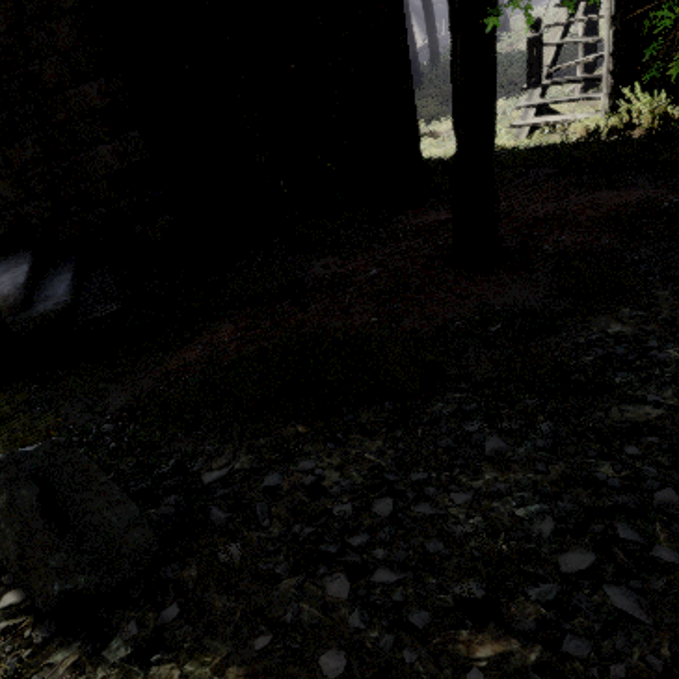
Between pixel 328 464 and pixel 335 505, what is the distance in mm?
481

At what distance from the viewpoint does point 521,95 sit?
796 inches

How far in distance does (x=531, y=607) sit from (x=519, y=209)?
7.12m

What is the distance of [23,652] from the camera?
116 inches

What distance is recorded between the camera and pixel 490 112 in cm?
636

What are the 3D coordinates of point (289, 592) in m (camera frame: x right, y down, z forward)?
(-0.28, 1.40, 3.11)

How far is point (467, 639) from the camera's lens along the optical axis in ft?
8.89

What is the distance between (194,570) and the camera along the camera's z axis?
3.37m

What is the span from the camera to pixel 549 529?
3.26m

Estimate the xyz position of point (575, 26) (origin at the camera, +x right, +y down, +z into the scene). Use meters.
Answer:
(9.69, -13.01, 28.91)

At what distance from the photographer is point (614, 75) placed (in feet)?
40.2

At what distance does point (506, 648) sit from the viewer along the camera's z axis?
2644 millimetres

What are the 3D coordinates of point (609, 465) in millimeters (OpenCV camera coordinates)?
(1556, 780, 3713)

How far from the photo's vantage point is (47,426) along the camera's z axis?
552cm
